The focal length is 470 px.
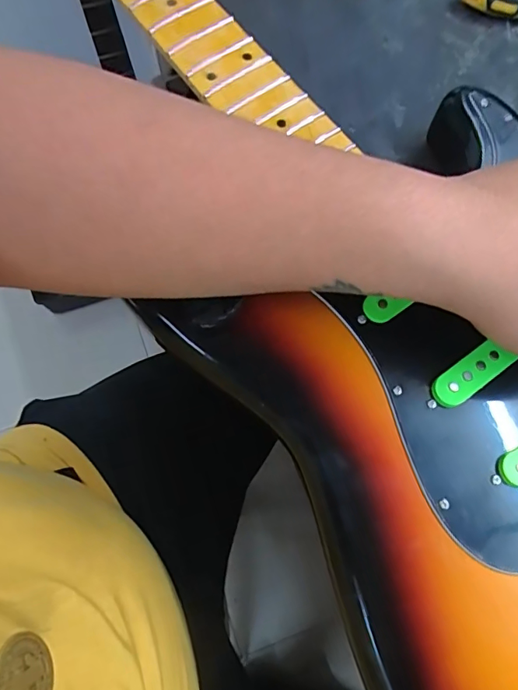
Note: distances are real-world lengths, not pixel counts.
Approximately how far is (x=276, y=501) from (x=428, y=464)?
74.8 centimetres

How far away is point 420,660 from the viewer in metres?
0.20

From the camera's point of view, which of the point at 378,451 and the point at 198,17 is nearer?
the point at 378,451

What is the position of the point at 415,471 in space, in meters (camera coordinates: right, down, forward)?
(0.081, 0.066, 0.231)

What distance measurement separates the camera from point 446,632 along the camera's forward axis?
207mm

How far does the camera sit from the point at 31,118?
0.19m

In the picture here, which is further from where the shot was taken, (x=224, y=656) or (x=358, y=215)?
(x=224, y=656)

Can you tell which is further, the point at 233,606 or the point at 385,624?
the point at 233,606

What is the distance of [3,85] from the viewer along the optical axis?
0.19 metres

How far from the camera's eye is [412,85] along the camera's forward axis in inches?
14.86

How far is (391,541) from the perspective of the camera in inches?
8.70

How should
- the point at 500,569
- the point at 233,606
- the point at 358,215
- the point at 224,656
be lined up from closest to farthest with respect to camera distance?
the point at 358,215 < the point at 500,569 < the point at 224,656 < the point at 233,606

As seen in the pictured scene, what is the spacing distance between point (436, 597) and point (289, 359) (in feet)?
0.45

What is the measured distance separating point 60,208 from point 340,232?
11.5 centimetres

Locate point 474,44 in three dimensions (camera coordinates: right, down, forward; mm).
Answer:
(173, -234, 395)

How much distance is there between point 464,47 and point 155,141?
1.047ft

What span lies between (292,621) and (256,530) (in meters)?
0.20

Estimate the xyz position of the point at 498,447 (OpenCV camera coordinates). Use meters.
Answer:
(0.126, 0.056, 0.236)

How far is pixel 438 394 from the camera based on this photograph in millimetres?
243

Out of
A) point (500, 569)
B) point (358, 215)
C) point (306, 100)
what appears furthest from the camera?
point (306, 100)

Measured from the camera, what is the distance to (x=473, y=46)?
394 mm

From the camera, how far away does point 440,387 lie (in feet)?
0.80

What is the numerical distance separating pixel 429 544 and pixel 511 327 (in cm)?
11.0
